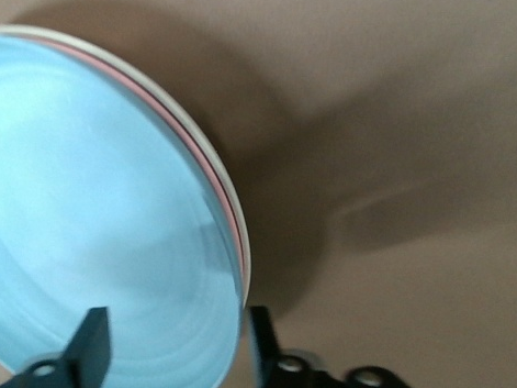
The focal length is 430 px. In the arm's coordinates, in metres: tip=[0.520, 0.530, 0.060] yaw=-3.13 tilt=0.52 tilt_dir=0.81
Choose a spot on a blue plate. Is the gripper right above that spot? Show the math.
Blue plate: at (51, 223)
Going straight down, the gripper lands at: (208, 271)
Offset right in the picture ≈ -0.090 m
Offset up in the picture ≈ 0.002 m
Picture right, in the arm's axes = (cos(yaw), sin(yaw)) = (cos(-3.13), sin(-3.13)) = (-1.000, -0.012)
Picture up, in the arm's axes = (-sin(yaw), cos(yaw)) = (0.012, -1.000)
Move = offset right × picture right + offset up × picture up = -0.090 × (-1.000, -0.012) + 0.002 × (0.012, -1.000) = (0.090, -0.001) m
Target = tip + move = (0.520, 0.530) + (0.090, -0.001) = (0.610, 0.529) m
Distance to move = √(0.090² + (-0.001)²) = 0.090 m
Lined up (within 0.02 m)? 0.090 ≥ 0.02, so no
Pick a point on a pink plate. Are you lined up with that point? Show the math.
Pink plate: at (214, 179)
Going straight down, the gripper lands at: (208, 271)
Offset right in the picture ≈ 0.005 m
Offset up in the picture ≈ 0.051 m
Picture right, in the arm's axes = (cos(yaw), sin(yaw)) = (cos(-3.13), sin(-3.13)) = (-1.000, -0.012)
Picture up, in the arm's axes = (-sin(yaw), cos(yaw)) = (0.012, -1.000)
Move = offset right × picture right + offset up × picture up = 0.005 × (-1.000, -0.012) + 0.051 × (0.012, -1.000) = (-0.004, -0.051) m
Target = tip + move = (0.520, 0.530) + (-0.004, -0.051) = (0.516, 0.479) m
Distance to move = √((-0.004)² + (-0.051)²) = 0.051 m
Lined up (within 0.02 m)? 0.051 ≥ 0.02, so no
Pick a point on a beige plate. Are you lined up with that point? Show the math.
Beige plate: at (156, 93)
Going straight down, the gripper lands at: (208, 271)
Offset right in the picture ≈ -0.020 m
Offset up in the picture ≈ 0.080 m
Picture right, in the arm's axes = (cos(yaw), sin(yaw)) = (cos(-3.13), sin(-3.13)) = (-1.000, -0.012)
Picture up, in the arm's axes = (-sin(yaw), cos(yaw)) = (0.012, -1.000)
Move = offset right × picture right + offset up × picture up = -0.020 × (-1.000, -0.012) + 0.080 × (0.012, -1.000) = (0.021, -0.080) m
Target = tip + move = (0.520, 0.530) + (0.021, -0.080) = (0.541, 0.450) m
Distance to move = √(0.021² + (-0.080)²) = 0.083 m
Lined up (within 0.02 m)? 0.083 ≥ 0.02, so no
